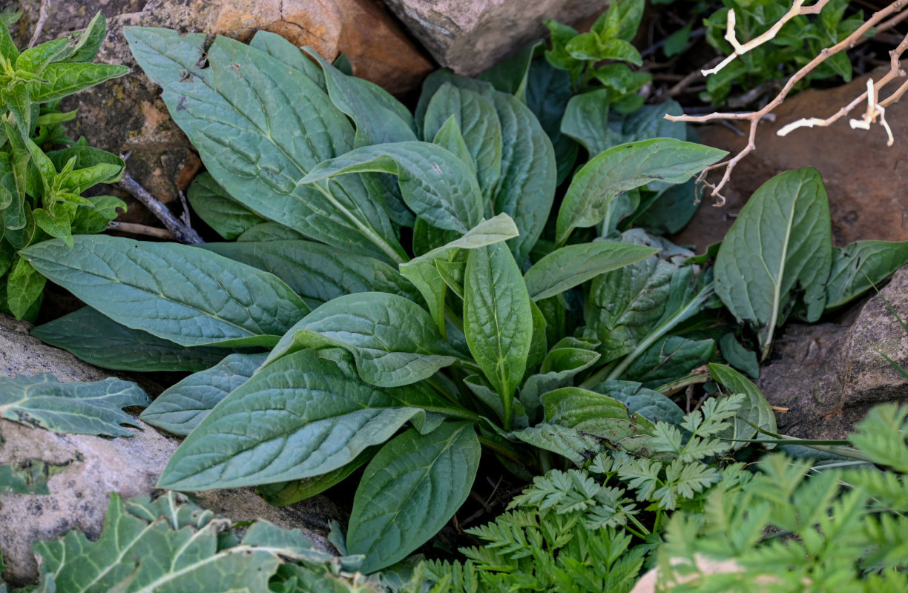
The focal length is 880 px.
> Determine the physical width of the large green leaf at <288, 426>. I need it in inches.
2.5 inches.
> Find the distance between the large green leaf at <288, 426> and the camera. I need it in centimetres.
48.5 centimetres.
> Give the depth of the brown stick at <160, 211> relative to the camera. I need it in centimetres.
62.1 centimetres.
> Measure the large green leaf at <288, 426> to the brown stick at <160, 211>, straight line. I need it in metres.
0.222 metres.
